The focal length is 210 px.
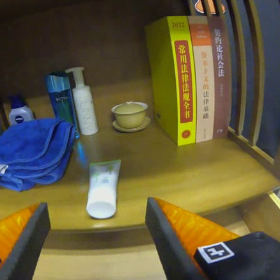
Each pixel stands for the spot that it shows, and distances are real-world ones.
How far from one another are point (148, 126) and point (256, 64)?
0.339 metres

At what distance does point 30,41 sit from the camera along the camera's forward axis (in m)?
0.444

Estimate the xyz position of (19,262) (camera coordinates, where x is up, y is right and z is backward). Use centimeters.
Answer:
(-6.7, -5.0, -6.8)

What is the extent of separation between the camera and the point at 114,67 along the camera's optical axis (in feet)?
1.712

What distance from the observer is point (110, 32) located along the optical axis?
47.4cm

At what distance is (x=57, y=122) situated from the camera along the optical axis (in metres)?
0.414

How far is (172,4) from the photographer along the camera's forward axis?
0.455 metres

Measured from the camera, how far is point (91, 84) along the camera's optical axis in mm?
535

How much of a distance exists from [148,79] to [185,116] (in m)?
0.197

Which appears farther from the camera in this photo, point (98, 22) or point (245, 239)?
point (98, 22)

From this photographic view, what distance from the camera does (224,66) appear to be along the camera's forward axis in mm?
385

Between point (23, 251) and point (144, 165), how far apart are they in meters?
0.328

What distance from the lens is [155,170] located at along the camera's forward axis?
381 mm

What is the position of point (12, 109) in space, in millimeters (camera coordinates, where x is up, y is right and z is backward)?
(90, -339, -484)

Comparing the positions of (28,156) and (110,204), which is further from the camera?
(28,156)

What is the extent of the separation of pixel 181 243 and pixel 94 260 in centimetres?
30.5

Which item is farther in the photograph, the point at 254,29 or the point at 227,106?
the point at 227,106
